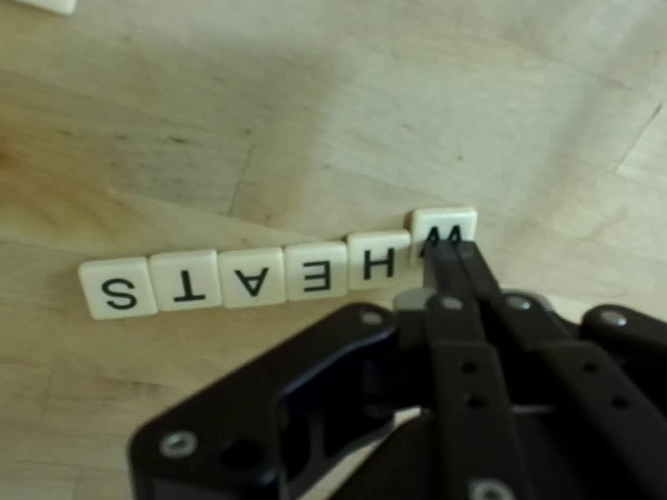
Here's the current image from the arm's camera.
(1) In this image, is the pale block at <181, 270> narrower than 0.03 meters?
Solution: Yep.
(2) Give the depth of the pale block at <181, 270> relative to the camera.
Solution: 16.2 centimeters.
